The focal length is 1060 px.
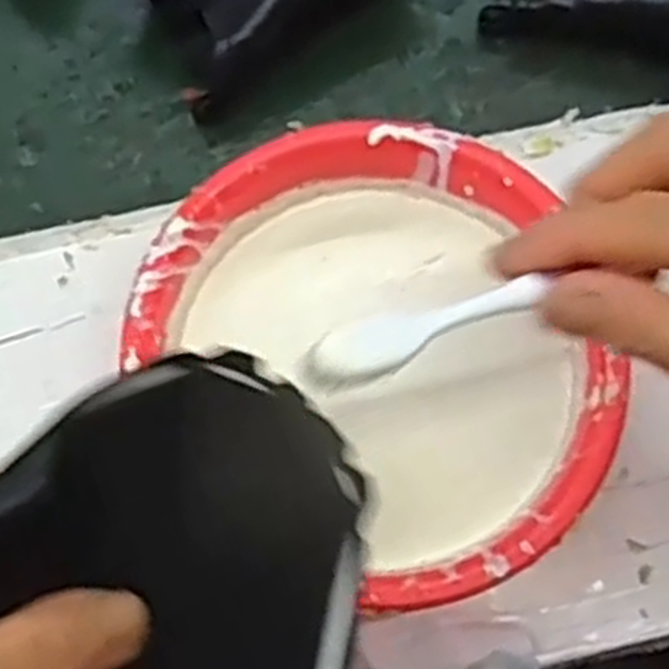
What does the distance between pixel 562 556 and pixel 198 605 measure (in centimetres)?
18.2

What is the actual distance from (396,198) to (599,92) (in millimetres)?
183

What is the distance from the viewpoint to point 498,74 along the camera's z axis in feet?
1.897

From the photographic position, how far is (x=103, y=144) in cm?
56.5

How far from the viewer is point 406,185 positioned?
0.464 meters

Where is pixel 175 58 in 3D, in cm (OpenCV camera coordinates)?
(-8.8, -15.3, 58.3)

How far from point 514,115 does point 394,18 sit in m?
0.087

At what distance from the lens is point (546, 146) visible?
517mm

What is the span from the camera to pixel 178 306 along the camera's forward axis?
44.1 cm

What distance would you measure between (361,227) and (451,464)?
11.0cm

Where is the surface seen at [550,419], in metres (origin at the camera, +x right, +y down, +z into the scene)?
(0.086, 0.033, 0.424)

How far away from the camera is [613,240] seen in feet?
0.963

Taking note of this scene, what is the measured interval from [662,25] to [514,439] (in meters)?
0.258

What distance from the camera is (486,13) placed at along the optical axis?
1.903 feet

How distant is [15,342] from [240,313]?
0.115 metres

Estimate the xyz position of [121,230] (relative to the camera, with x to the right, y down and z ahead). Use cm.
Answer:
(-10.1, -5.0, 50.6)

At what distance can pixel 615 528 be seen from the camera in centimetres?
46.7

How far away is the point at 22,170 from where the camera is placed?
1.831 feet
